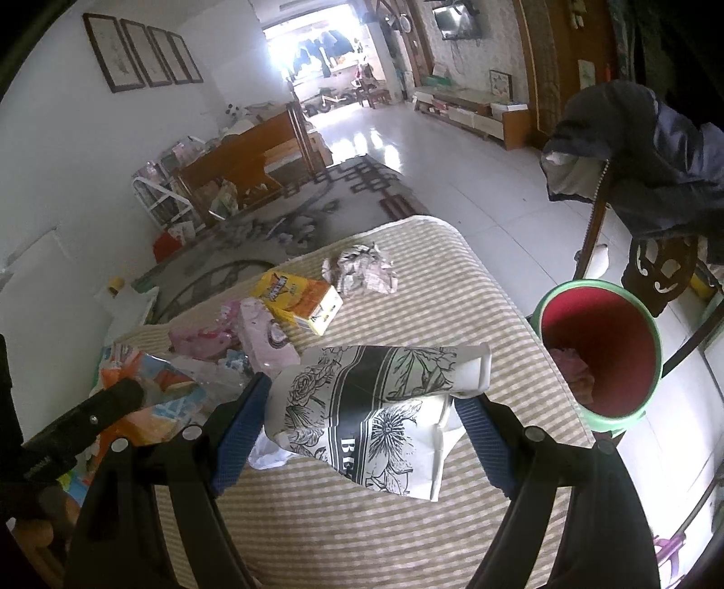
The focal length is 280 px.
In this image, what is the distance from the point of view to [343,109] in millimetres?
4468

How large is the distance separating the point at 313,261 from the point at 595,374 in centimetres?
58.0

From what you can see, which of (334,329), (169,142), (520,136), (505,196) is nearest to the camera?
(334,329)

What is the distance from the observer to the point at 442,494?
0.635 ft

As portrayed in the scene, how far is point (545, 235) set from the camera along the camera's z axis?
1272 mm

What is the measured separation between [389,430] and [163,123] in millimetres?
1985

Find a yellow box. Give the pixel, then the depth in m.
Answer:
(299,299), 0.339 m

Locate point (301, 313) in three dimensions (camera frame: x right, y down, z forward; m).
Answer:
(-0.072, 0.011, 0.322)

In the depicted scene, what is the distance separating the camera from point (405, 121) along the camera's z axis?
3.012 metres

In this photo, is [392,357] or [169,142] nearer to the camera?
[392,357]

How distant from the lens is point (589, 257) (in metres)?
0.475

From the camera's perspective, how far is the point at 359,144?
283.0cm

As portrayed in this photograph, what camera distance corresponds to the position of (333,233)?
47.2cm

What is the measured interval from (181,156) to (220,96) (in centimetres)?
215.6

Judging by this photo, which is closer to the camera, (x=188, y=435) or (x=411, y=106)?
(x=188, y=435)

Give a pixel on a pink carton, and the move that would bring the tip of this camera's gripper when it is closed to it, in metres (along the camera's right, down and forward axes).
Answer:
[267, 338], offset (-0.107, 0.001, 0.168)

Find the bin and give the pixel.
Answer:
(602, 349)

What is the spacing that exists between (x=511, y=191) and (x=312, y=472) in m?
1.938

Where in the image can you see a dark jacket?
(643, 168)

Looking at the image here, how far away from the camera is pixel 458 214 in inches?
61.79

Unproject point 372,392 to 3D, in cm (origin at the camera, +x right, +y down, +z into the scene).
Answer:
(0.3, 3.0, 9.3)
